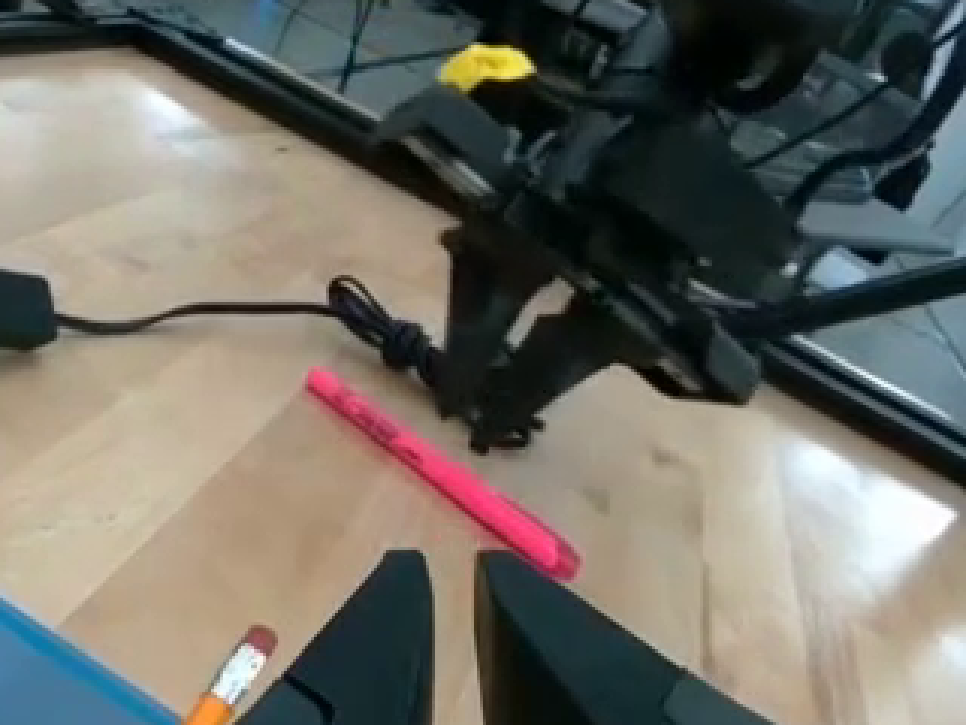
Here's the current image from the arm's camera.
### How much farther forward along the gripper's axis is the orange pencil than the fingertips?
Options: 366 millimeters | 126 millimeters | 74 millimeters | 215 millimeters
74 millimeters

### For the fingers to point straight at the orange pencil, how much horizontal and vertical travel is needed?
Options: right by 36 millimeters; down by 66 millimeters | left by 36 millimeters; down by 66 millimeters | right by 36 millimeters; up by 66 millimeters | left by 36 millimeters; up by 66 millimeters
left by 36 millimeters; down by 66 millimeters

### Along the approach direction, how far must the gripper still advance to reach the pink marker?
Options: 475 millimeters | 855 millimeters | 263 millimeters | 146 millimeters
263 millimeters

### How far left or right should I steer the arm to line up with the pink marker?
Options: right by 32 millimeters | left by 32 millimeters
right by 32 millimeters

